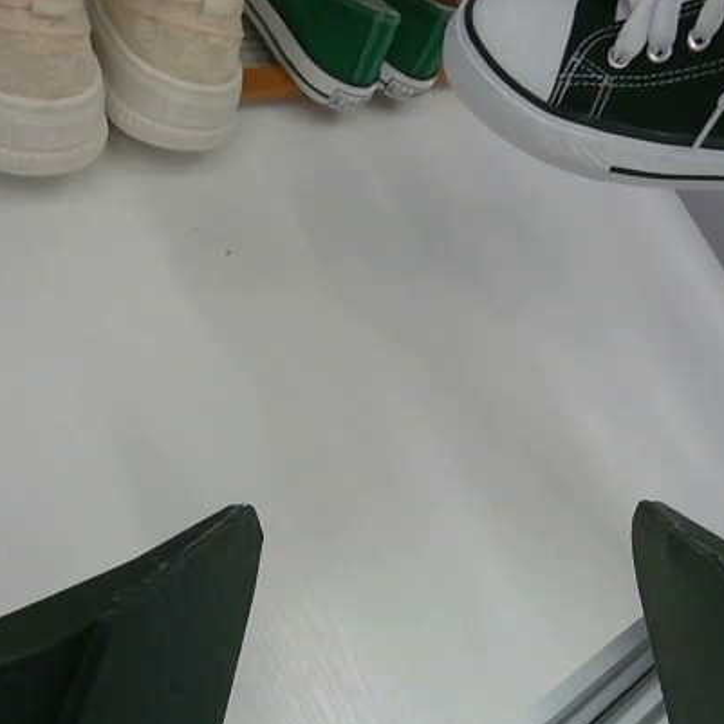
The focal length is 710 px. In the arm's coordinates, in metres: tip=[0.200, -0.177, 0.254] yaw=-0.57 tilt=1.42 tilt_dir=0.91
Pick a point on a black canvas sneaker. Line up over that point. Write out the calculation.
Black canvas sneaker: pixel (672, 91)
Going straight down, the gripper lands at: (189, 693)
Error right in the picture ≈ 0.107 m
Error up in the picture ≈ 0.217 m
Picture right, in the arm's axes = (cos(yaw), sin(yaw)) = (cos(-0.57), sin(-0.57)) = (0.842, -0.540)
Picture up, in the arm's axes = (-sin(yaw), cos(yaw)) = (0.540, 0.842)
Move = error right × picture right + error up × picture up = 0.107 × (0.842, -0.540) + 0.217 × (0.540, 0.842) = (0.207, 0.125) m
New position = tip + move = (0.200, -0.177) + (0.207, 0.125) = (0.407, -0.052) m
Distance to move = √(0.207² + 0.125²) = 0.242 m
Lined up before moving (within 0.02 m)? 0.242 ≥ 0.02, so no
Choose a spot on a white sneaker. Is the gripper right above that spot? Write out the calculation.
White sneaker: pixel (2, 69)
Going straight down, the gripper lands at: (189, 693)
Error right in the picture ≈ -0.149 m
Error up in the picture ≈ 0.242 m
Picture right, in the arm's axes = (cos(yaw), sin(yaw)) = (cos(-0.57), sin(-0.57)) = (0.842, -0.540)
Picture up, in the arm's axes = (-sin(yaw), cos(yaw)) = (0.540, 0.842)
Move = error right × picture right + error up × picture up = -0.149 × (0.842, -0.540) + 0.242 × (0.540, 0.842) = (0.005, 0.284) m
New position = tip + move = (0.200, -0.177) + (0.005, 0.284) = (0.205, 0.107) m
Distance to move = √(0.005² + 0.284²) = 0.284 m
Lined up (within 0.02 m)? 0.284 ≥ 0.02, so no
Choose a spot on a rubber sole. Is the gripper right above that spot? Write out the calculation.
Rubber sole: pixel (18, 136)
Going straight down, the gripper lands at: (189, 693)
Error right in the picture ≈ -0.139 m
Error up in the picture ≈ 0.234 m
Picture right, in the arm's axes = (cos(yaw), sin(yaw)) = (cos(-0.57), sin(-0.57)) = (0.842, -0.540)
Picture up, in the arm's axes = (-sin(yaw), cos(yaw)) = (0.540, 0.842)
Move = error right × picture right + error up × picture up = -0.139 × (0.842, -0.540) + 0.234 × (0.540, 0.842) = (0.009, 0.272) m
New position = tip + move = (0.200, -0.177) + (0.009, 0.272) = (0.209, 0.095) m
Distance to move = √(0.009² + 0.272²) = 0.272 m
Lined up (within 0.02 m)? 0.272 ≥ 0.02, so no
